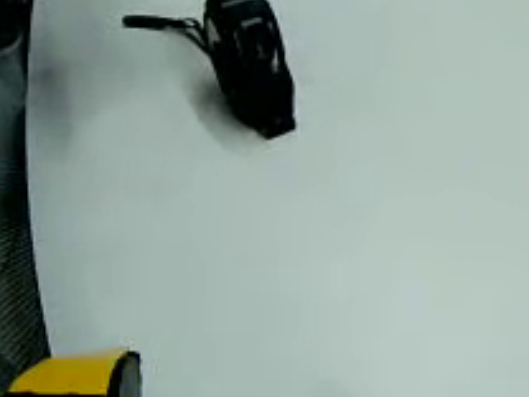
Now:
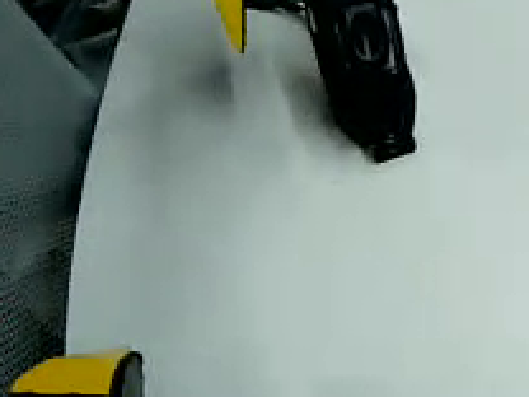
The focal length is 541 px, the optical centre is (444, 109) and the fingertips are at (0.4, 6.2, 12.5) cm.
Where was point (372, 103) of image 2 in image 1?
[263, 93]
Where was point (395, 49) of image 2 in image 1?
[277, 52]
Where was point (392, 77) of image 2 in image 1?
[276, 74]
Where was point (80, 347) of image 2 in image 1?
[71, 347]
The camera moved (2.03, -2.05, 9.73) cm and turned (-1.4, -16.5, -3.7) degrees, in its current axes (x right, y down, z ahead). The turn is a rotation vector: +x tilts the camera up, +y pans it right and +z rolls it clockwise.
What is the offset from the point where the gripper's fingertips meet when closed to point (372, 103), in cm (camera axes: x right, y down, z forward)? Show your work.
Match in image 1: (263, 93)
Lens distortion: too large to triangulate
Estimated depth ≈ 27.9 cm
Right of the camera = (x - centre x) * depth / focal length = (372 - 444) * 27.9 / 541 = -3.7 cm
Down from the camera = (y - centre y) * depth / focal length = (103 - 109) * 27.9 / 541 = -0.3 cm
Offset = (right, down, depth) - fingertips = (-3.7, -0.3, 27.9) - (0.4, 6.2, 12.5) = (-4.1, -6.5, 15.4) cm
Would closing now pinch that exact spot? no
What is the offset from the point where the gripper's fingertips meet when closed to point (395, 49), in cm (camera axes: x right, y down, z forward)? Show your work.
Match in image 1: (277, 52)
Lens distortion: too large to triangulate
Estimated depth ≈ 27.6 cm
Right of the camera = (x - centre x) * depth / focal length = (395 - 444) * 27.6 / 541 = -2.5 cm
Down from the camera = (y - centre y) * depth / focal length = (49 - 109) * 27.6 / 541 = -3.1 cm
Offset = (right, down, depth) - fingertips = (-2.5, -3.1, 27.6) - (0.4, 6.2, 12.5) = (-2.9, -9.3, 15.1) cm
Would closing now pinch that exact spot? no
